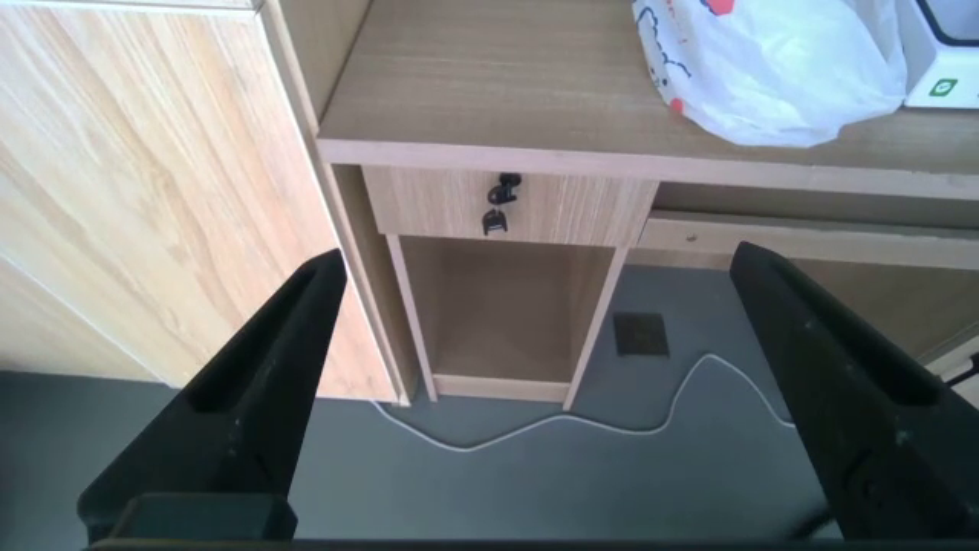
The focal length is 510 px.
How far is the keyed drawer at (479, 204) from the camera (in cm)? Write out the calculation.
True size ≈ 27.2 cm
Edge pixels: (370, 199), (645, 214)
Size in pixels = sqrt((645 - 370)^2 + (214 - 199)^2) = 275 px
Distance from the camera = focal length * true size / size in pixels = 510 * 27.2 / 275 = 50.4 cm
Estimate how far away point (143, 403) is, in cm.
99.7
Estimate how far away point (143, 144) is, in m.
0.44
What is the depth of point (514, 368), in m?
0.93
